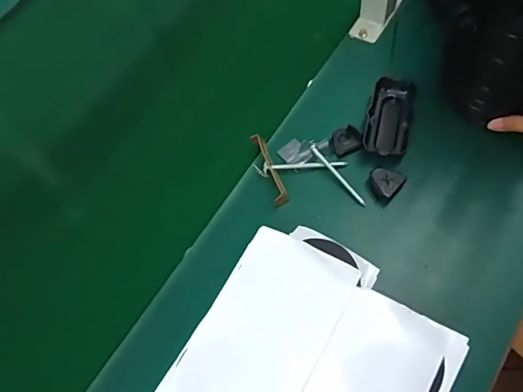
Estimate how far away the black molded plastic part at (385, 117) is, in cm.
54.9
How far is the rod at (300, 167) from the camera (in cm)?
54.5
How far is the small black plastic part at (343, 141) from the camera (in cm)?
55.6
